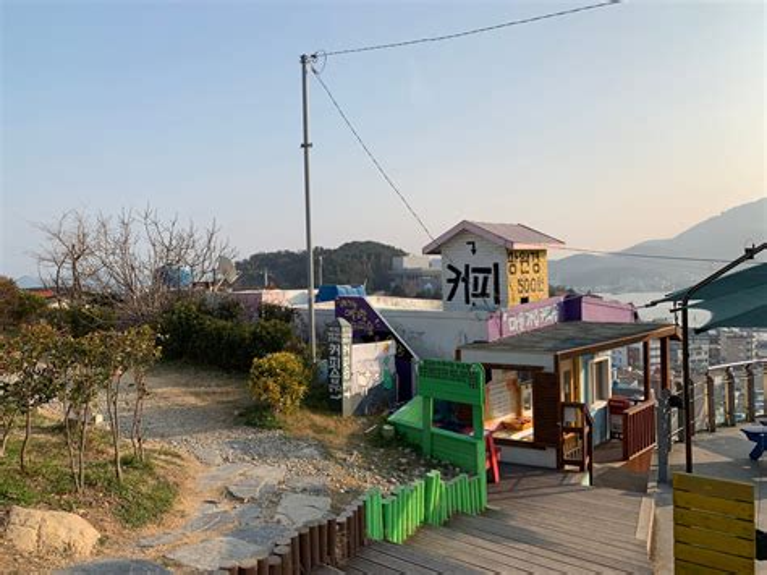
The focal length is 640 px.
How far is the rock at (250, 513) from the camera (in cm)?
702.5
